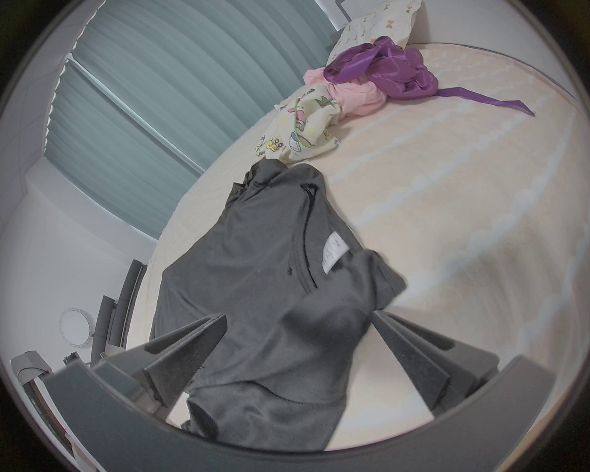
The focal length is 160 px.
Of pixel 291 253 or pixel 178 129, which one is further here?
pixel 178 129

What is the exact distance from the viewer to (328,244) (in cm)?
14.9

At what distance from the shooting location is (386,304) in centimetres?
9.9

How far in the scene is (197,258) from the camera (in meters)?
0.326

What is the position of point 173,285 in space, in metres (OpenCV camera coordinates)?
(-0.316, 0.130, 0.346)

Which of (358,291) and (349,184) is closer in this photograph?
(358,291)

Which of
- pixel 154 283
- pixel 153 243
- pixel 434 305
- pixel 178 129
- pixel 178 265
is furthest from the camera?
pixel 153 243

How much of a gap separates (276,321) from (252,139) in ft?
2.531

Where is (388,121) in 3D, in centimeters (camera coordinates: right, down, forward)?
(14.7, -17.8, 19.2)

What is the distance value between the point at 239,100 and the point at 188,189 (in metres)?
1.106

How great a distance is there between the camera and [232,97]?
3.347 ft

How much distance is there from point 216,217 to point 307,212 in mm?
296

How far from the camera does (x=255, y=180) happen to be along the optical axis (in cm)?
28.5

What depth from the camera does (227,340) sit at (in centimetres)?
16.2

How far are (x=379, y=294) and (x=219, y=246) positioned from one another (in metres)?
0.267

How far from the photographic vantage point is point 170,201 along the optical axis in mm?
1652

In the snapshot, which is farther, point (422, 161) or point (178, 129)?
point (178, 129)

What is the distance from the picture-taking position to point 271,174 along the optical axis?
0.851ft

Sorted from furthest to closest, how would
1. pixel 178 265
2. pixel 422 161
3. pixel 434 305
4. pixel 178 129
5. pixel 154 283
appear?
pixel 178 129, pixel 154 283, pixel 178 265, pixel 422 161, pixel 434 305

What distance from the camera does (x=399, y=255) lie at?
4.35 inches

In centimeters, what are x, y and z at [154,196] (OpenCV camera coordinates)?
(-173.2, -48.7, 154.1)

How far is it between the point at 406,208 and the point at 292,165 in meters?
0.212

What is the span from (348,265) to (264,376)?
125 millimetres
